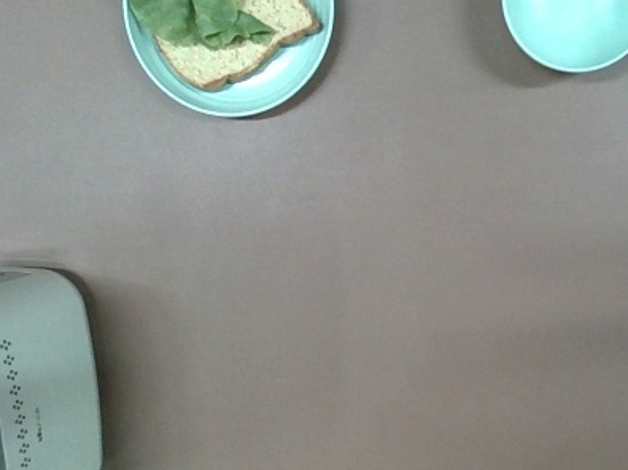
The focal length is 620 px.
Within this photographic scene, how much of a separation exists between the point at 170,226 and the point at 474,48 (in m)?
0.352

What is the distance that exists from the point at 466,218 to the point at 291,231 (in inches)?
6.98

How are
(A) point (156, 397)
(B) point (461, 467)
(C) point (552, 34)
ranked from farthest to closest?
1. (A) point (156, 397)
2. (B) point (461, 467)
3. (C) point (552, 34)

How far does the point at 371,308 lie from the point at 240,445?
211 millimetres

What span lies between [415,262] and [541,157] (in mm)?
161

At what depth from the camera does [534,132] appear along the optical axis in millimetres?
589

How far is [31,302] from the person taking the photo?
594 millimetres

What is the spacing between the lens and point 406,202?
0.615 m

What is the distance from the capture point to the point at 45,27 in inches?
26.13

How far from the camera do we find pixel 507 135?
1.948 feet

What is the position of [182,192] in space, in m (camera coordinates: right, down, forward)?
(-0.132, -0.042, 0.656)

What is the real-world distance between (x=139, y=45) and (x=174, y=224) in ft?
0.572

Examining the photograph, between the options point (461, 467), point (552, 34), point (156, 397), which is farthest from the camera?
point (156, 397)

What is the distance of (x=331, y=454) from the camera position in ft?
2.141

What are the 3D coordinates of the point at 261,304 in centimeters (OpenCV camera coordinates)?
(-5.3, 7.3, 65.1)

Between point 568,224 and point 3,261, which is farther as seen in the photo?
point 3,261

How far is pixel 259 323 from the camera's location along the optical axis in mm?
653

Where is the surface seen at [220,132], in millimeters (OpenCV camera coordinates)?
(-91, -101, 643)

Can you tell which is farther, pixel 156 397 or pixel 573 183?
pixel 156 397

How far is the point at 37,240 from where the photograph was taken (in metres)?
0.687

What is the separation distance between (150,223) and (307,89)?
0.695ft

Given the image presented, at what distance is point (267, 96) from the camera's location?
0.621m

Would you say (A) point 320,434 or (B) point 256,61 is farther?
(A) point 320,434
